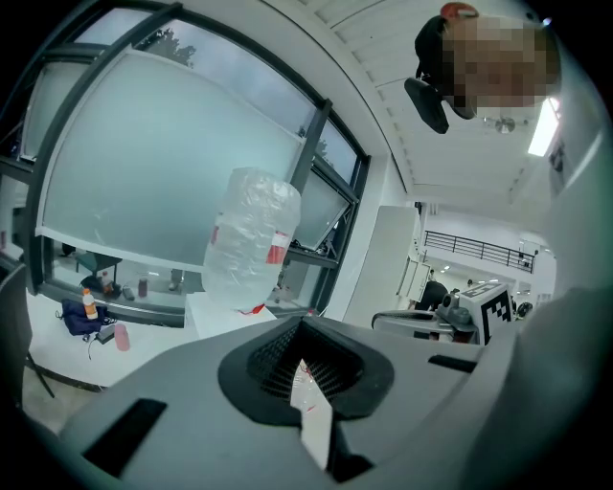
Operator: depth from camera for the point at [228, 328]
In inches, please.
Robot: Approximately 13.8 inches.
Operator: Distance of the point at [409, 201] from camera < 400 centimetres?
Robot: yep
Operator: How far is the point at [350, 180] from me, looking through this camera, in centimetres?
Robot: Depth: 163.5 centimetres.
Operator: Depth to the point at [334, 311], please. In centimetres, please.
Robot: That's 149.7 centimetres.
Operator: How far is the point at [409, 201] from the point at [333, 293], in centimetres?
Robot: About 226.0 centimetres apart.
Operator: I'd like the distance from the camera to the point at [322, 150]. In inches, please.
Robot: Close to 49.0 inches.
